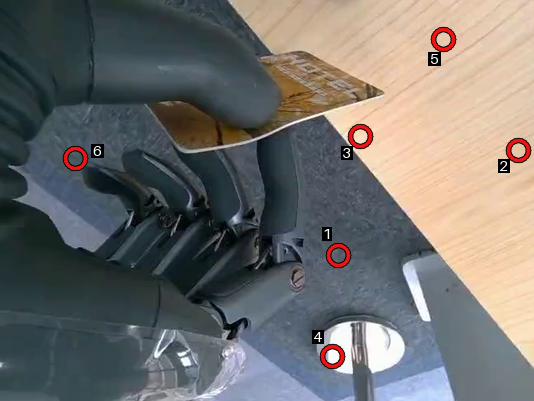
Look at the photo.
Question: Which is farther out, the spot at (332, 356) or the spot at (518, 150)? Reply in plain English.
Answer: I'd go with the spot at (332, 356).

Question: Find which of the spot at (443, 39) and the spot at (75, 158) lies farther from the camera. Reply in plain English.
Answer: The spot at (75, 158) is more distant.

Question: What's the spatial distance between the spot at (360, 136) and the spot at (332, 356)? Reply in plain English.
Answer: Best guess: 55.8 inches.

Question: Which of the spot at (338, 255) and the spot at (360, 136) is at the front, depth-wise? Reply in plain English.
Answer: It looks like the spot at (360, 136) is nearer.

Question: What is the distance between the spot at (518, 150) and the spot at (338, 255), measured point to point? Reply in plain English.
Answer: Estimated: 40.6 inches.

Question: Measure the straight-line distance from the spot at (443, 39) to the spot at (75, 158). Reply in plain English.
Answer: That's roughly 47.6 inches.

